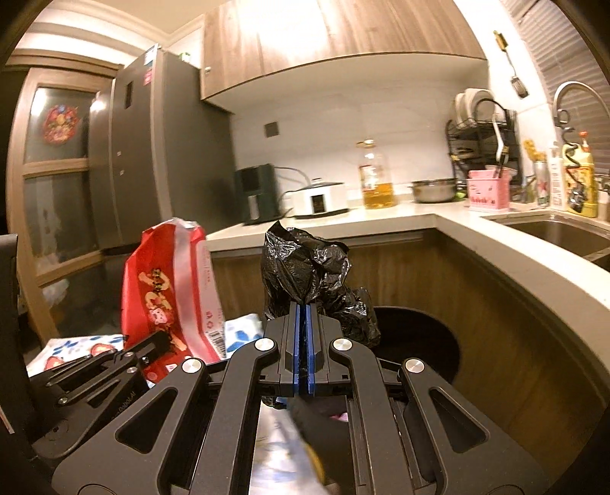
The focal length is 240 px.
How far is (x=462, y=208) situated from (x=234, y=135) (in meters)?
1.35

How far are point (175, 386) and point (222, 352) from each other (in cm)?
16.0

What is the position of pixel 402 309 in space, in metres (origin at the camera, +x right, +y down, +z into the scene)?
(0.158, 0.106, 0.330)

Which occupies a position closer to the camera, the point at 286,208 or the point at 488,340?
the point at 488,340

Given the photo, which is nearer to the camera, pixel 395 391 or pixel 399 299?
pixel 395 391

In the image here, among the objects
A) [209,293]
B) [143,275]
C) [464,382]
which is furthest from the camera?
[464,382]

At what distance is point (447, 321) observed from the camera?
63.5 centimetres

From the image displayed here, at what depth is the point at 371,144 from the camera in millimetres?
1001

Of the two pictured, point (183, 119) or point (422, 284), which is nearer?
point (422, 284)

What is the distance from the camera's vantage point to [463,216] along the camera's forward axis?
1.785 feet

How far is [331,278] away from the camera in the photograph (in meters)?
0.13

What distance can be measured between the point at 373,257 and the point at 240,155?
3.491 ft

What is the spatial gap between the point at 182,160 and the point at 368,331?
41.75 inches

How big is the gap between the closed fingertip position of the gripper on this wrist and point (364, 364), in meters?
0.06

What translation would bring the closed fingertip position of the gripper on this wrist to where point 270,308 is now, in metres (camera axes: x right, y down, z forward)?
(-0.020, 0.003, 0.005)

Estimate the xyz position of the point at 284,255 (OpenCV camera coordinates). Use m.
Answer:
(-0.010, 0.008, 0.131)

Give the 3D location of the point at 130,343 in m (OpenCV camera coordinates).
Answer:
(-0.130, 0.077, 0.128)

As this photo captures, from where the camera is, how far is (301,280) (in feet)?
0.41

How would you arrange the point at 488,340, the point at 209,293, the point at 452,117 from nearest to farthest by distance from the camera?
1. the point at 209,293
2. the point at 488,340
3. the point at 452,117

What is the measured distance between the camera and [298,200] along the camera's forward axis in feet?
3.46

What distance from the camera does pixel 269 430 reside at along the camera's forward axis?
0.23 m

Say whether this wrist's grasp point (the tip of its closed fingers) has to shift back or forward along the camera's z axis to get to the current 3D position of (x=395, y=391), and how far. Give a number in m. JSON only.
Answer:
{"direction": "back", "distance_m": 0.064}

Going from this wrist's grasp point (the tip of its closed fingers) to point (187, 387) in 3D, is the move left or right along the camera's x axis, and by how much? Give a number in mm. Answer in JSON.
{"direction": "left", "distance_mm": 37}

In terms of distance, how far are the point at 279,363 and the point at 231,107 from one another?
149.5 centimetres

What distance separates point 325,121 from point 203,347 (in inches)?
52.20

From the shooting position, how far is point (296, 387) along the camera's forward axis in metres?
0.07

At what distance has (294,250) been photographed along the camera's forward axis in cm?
13.3
